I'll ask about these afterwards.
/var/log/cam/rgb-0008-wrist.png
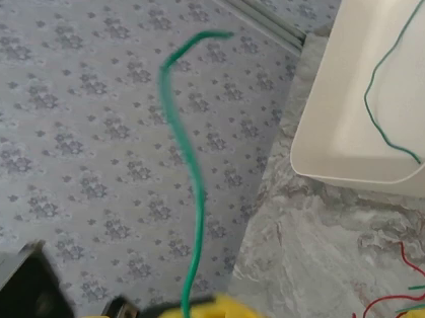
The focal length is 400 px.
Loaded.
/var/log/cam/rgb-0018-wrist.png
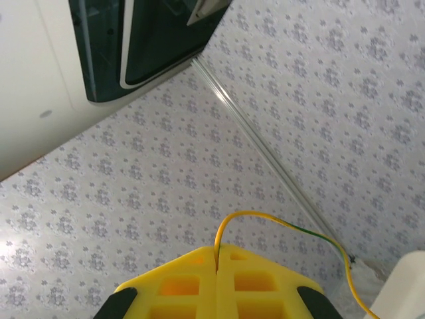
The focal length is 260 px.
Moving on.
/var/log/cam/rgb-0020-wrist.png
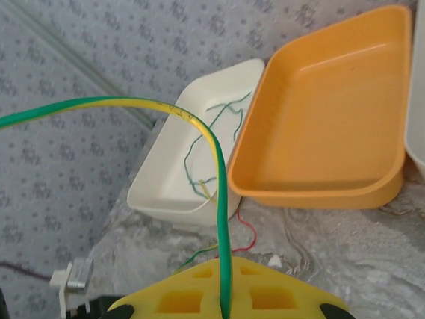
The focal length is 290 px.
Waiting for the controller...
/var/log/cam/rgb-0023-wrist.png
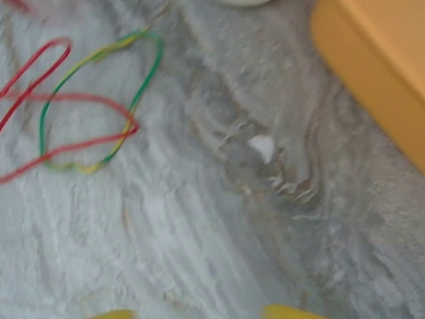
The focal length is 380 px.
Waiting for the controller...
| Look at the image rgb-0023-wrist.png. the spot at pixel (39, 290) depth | 22.1 centimetres. |
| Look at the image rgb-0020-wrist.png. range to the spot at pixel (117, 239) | 69.2 centimetres. |
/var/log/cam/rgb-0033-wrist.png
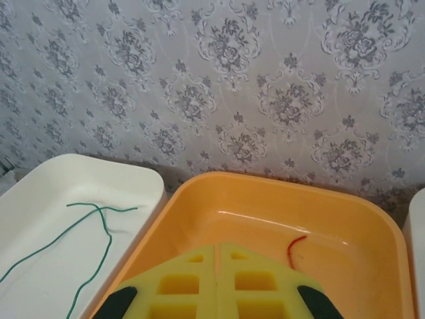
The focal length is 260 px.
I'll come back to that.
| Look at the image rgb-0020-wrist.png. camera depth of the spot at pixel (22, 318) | 67.0 centimetres. |
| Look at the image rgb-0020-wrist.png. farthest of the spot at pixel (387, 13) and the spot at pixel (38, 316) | The spot at pixel (38, 316). |
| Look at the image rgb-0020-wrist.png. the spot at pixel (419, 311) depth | 27.8 centimetres. |
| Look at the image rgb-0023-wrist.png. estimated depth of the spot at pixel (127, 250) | 23.8 centimetres. |
